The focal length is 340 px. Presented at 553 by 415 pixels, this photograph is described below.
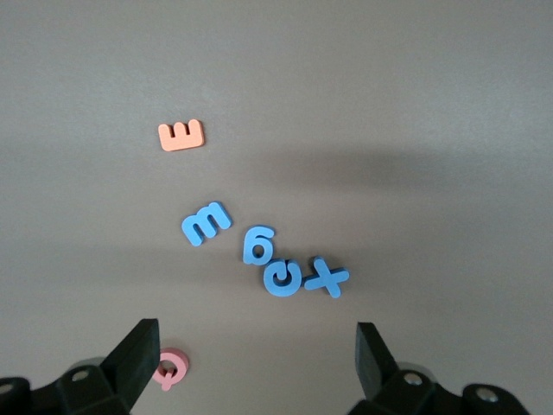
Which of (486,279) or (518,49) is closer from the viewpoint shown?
(518,49)

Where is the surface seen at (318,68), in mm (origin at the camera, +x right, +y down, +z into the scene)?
(30, -108, 253)

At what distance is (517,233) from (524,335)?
0.321ft

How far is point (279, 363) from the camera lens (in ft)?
0.996

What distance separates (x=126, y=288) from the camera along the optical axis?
287mm

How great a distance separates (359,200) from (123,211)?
192mm

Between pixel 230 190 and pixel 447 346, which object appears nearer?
pixel 230 190

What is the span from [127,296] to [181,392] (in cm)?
10.5

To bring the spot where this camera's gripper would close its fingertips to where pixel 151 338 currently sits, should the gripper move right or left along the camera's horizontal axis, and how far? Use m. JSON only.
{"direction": "left", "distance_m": 0.045}

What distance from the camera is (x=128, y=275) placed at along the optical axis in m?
0.284

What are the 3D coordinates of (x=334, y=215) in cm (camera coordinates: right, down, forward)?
(4.6, 0.4, 27.7)

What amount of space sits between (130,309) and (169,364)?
63 millimetres

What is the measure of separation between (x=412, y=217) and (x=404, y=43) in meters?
0.135

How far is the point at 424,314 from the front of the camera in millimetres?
296

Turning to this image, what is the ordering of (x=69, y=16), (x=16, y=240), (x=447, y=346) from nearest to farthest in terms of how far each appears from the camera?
(x=69, y=16) < (x=16, y=240) < (x=447, y=346)

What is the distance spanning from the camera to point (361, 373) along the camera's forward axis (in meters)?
0.140

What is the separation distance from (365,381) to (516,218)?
22.9 cm

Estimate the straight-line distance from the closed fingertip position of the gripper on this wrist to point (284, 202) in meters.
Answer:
0.130

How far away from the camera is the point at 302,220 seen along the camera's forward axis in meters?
0.277

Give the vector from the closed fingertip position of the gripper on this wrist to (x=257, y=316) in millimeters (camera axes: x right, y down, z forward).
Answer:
(-8, 31, 130)

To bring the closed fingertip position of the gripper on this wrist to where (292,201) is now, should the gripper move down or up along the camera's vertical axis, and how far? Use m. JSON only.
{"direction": "up", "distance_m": 0.070}

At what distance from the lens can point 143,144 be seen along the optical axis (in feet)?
0.861

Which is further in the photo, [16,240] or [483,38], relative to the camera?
[16,240]

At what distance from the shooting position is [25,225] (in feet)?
0.899

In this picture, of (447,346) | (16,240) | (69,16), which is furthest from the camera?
(447,346)

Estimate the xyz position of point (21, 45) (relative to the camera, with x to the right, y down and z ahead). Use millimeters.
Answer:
(-191, -123, 247)

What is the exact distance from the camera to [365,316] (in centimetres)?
29.6
